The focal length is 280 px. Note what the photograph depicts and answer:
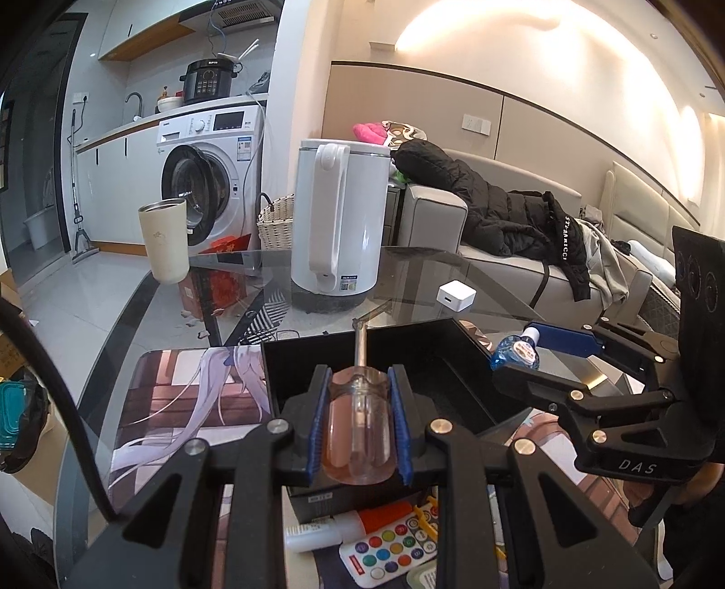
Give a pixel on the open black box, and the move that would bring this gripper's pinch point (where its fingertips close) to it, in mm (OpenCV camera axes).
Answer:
(453,362), offset (88, 23, 119)

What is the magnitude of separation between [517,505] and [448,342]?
0.692 feet

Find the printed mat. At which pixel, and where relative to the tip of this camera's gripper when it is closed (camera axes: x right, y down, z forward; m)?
[181,398], offset (-0.170, 0.057, 0.081)

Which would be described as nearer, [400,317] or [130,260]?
[400,317]

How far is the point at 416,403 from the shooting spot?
3.64 inches

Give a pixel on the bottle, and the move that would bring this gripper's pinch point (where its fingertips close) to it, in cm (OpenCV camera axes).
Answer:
(517, 354), offset (8.7, -0.5, 0.6)

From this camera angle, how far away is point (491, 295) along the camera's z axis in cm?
48.4

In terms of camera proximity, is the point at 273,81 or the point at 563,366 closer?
the point at 563,366

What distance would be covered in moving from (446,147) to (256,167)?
1042 mm

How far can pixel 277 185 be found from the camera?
1072mm

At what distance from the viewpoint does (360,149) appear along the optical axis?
0.316m

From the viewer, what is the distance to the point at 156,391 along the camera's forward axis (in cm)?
20.9

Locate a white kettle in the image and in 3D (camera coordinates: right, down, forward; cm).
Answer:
[337, 221], at (-2.7, -9.2, 31.2)

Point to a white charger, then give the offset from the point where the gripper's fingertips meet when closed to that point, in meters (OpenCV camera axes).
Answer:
[456, 296], offset (0.145, -0.042, 0.279)

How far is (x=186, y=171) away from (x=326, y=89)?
890 millimetres

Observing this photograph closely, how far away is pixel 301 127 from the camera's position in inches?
42.24

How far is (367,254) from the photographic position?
16.17 inches

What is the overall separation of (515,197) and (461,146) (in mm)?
501

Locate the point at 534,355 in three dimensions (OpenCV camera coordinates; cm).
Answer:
(10.1, 3.2, 13.9)

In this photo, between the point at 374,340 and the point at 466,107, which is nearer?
the point at 374,340

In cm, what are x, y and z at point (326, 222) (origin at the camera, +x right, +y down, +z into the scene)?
(-3.9, -8.9, 30.6)

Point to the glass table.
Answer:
[472,271]

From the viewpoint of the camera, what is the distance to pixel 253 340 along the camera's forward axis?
11.90 inches
